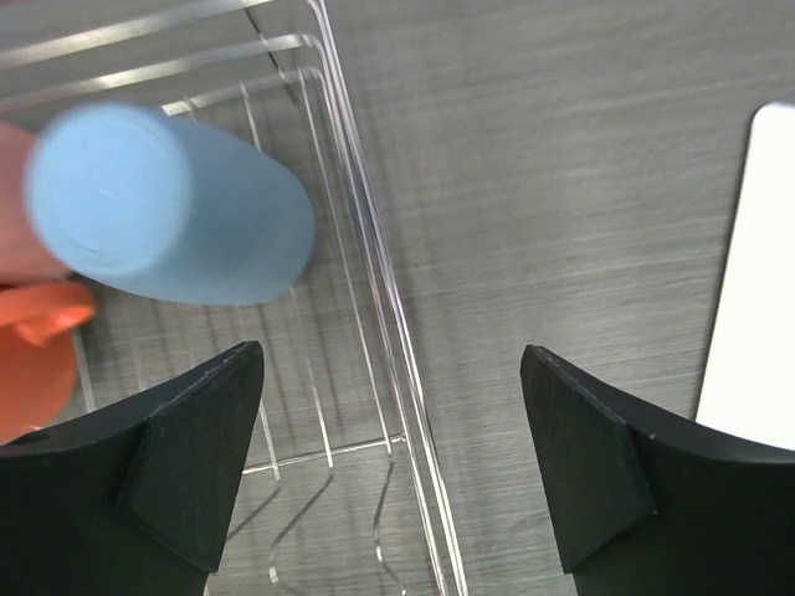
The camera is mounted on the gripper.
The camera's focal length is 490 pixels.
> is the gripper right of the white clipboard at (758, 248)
no
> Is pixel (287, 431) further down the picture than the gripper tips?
yes
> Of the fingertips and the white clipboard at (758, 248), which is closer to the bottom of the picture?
the fingertips
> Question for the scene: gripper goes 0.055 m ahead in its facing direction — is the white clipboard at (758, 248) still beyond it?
yes
